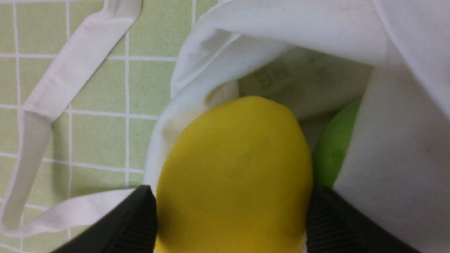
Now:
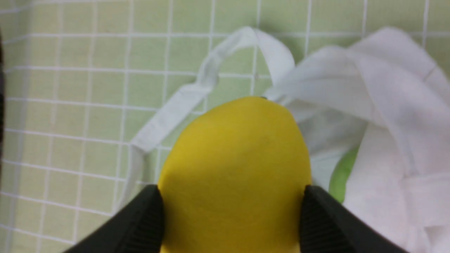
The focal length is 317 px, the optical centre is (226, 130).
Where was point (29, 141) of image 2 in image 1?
out of view
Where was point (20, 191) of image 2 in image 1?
out of view
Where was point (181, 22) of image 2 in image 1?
out of view
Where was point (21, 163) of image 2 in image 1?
out of view
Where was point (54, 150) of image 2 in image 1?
out of view
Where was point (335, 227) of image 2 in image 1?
on the gripper
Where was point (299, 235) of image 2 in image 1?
on the gripper
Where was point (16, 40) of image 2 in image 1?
out of view
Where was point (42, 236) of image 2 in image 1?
out of view
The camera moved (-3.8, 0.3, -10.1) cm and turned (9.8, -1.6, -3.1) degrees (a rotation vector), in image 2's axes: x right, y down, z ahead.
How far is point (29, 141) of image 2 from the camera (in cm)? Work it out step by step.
In image 1: out of view, so can't triangulate
Depth by eye ~ 40.1 cm
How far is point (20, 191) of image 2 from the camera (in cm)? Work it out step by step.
In image 1: out of view, so can't triangulate
Depth by eye ~ 40.1 cm
